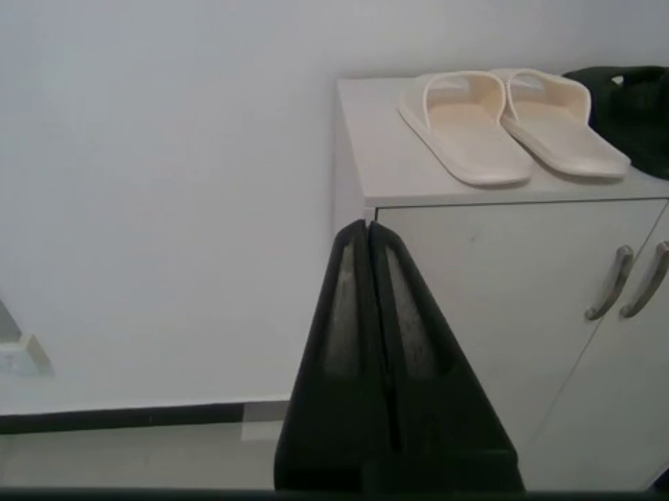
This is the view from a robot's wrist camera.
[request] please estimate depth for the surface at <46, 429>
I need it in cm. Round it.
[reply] 87 cm
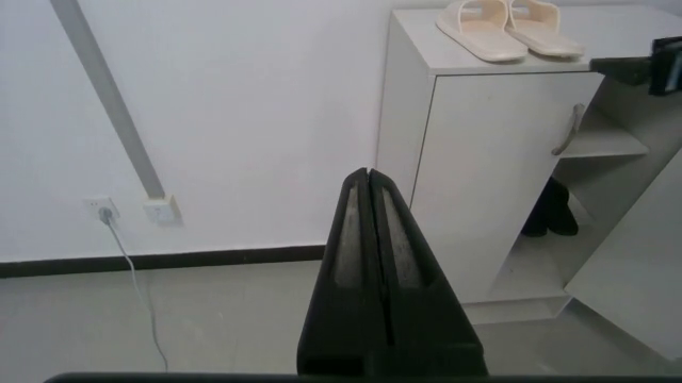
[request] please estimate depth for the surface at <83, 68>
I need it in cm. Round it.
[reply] 61 cm
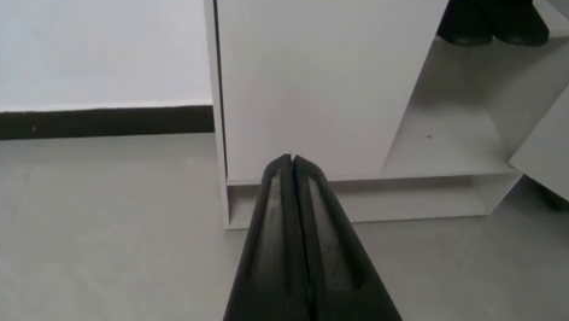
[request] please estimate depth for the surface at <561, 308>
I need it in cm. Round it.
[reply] 63 cm
